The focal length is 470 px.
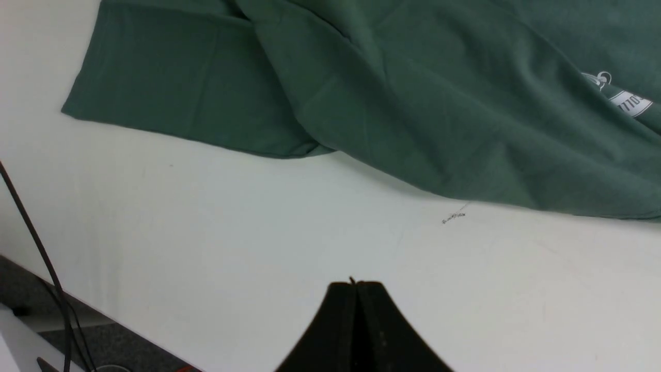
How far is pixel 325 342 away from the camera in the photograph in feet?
0.275

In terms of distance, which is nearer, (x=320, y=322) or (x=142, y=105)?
(x=320, y=322)

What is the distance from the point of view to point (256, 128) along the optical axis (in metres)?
0.404

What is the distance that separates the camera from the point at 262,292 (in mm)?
386

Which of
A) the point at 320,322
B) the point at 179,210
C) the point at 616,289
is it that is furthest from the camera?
the point at 179,210

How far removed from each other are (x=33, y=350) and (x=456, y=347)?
16.17 inches

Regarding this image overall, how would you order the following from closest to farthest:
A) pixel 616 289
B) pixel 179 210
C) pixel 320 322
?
pixel 320 322 → pixel 616 289 → pixel 179 210

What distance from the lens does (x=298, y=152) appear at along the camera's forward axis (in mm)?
388

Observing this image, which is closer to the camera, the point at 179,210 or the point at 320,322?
the point at 320,322

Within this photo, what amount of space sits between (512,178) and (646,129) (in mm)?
85

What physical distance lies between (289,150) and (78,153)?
0.237 metres

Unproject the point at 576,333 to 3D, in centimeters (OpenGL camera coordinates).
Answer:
(4.8, -2.8, -9.2)

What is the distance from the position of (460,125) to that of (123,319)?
0.341m

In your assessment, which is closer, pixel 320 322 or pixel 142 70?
pixel 320 322

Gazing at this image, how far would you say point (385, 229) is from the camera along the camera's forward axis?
14.12 inches

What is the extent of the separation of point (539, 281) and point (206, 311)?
265 millimetres

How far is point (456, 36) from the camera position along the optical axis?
0.348m

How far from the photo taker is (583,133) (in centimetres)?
30.9

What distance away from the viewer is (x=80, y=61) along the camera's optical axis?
49.2cm

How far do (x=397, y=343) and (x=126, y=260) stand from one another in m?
0.410

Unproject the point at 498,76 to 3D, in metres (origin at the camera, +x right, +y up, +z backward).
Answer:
(0.119, 0.081, -0.334)

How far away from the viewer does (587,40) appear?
321 millimetres

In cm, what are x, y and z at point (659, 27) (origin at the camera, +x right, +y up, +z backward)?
(21.9, 10.9, -31.1)
